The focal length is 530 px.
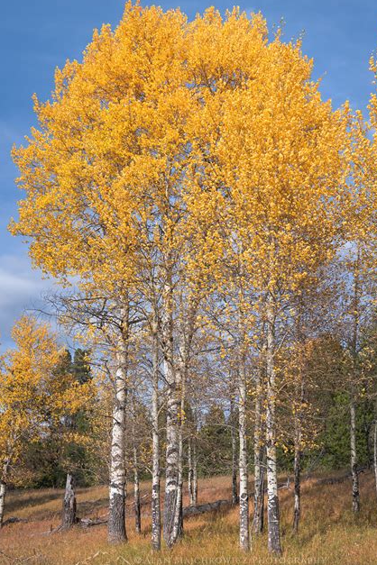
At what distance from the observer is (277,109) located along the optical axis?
1367cm

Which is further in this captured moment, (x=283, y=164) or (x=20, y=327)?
(x=20, y=327)

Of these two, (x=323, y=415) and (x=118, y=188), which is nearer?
(x=118, y=188)

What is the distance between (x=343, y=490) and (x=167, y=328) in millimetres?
12336

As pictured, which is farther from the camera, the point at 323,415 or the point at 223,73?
the point at 323,415

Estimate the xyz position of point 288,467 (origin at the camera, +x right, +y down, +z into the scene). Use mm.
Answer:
(6909, 12799, 36688)

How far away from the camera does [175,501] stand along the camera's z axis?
49.0 ft

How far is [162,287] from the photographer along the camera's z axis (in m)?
14.0

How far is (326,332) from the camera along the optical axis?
53.7 feet

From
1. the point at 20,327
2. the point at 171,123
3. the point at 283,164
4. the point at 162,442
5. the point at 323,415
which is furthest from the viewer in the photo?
the point at 20,327

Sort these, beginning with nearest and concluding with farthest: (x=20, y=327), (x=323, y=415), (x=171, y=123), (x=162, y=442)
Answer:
(x=171, y=123) → (x=162, y=442) → (x=323, y=415) → (x=20, y=327)

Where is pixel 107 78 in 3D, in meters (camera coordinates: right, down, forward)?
(-2.73, -6.90, 17.71)

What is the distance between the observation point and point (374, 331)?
52.9 ft

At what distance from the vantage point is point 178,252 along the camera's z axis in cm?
1379

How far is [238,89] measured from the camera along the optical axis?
15503 millimetres

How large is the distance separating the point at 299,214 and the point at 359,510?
10.7 meters

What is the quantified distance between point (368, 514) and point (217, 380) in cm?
786

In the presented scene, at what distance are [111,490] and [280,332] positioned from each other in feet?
23.4

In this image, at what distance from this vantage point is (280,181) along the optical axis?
43.0 ft

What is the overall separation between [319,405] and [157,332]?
366 inches

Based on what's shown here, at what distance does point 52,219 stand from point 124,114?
3956 millimetres

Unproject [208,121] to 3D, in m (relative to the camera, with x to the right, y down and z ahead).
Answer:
(0.59, -4.70, 15.21)

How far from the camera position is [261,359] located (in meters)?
12.7
